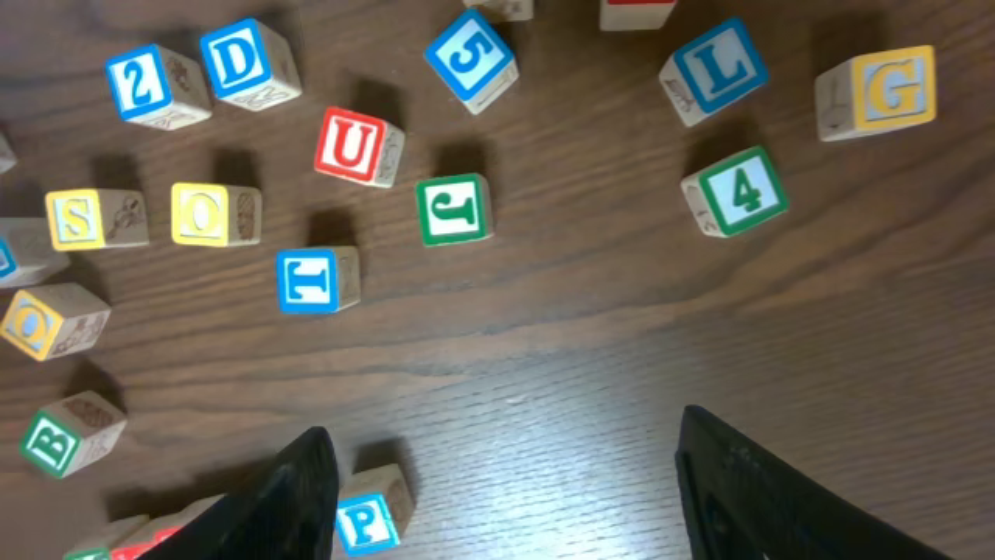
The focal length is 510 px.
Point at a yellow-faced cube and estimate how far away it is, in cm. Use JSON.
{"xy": [215, 209], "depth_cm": 24.4}
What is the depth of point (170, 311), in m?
0.287
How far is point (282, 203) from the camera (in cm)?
27.1
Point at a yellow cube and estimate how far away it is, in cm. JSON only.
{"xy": [876, 92], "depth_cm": 20.2}
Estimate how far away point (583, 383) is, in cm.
26.2
